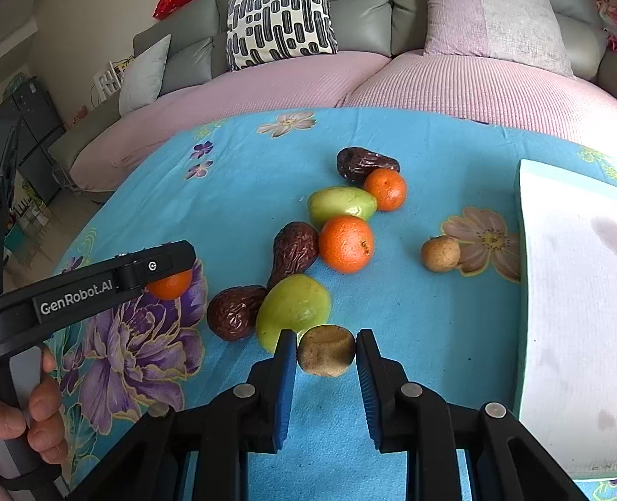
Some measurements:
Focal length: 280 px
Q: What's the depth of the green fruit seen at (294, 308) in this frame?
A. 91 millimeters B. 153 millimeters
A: B
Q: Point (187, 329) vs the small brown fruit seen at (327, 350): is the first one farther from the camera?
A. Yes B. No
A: A
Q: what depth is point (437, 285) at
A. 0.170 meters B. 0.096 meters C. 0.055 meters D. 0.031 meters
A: A
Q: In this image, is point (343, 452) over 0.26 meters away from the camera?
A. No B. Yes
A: A
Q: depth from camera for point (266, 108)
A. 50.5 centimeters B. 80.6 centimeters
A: A
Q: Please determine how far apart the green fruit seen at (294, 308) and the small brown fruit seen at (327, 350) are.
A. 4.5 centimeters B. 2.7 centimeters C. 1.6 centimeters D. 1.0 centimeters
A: A
